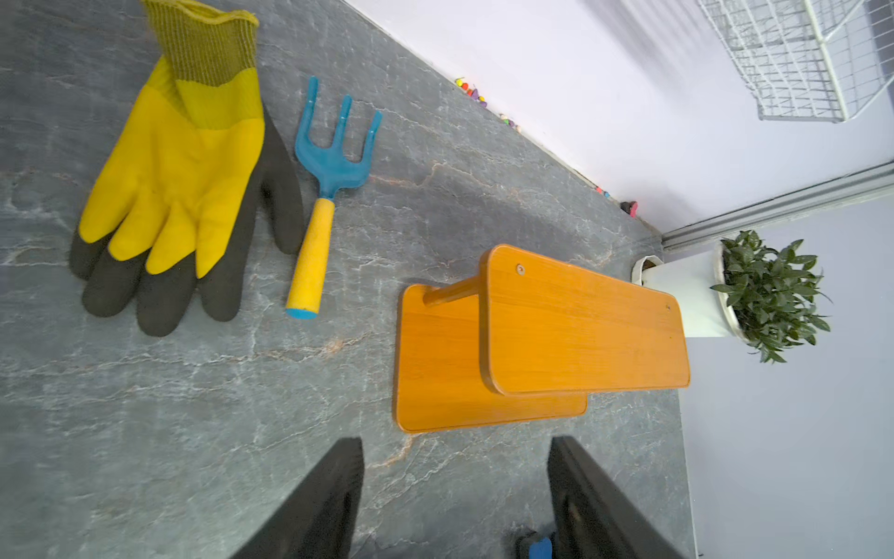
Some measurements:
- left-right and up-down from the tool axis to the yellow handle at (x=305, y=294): 4.6 in left / 1.5 in down
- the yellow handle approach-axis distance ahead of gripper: 6.2 in
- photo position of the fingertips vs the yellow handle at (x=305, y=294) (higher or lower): lower
